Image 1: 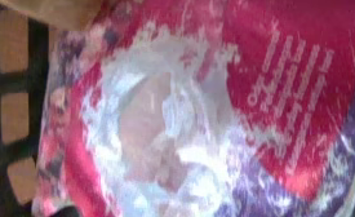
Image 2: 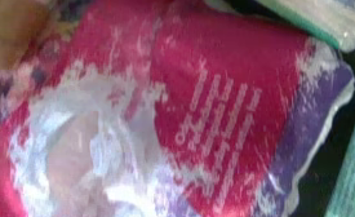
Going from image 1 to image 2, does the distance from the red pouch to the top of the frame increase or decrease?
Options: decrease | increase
increase
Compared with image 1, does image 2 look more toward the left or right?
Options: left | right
right
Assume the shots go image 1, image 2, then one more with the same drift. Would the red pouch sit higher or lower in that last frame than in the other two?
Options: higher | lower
lower
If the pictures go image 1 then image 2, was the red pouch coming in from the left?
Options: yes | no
no
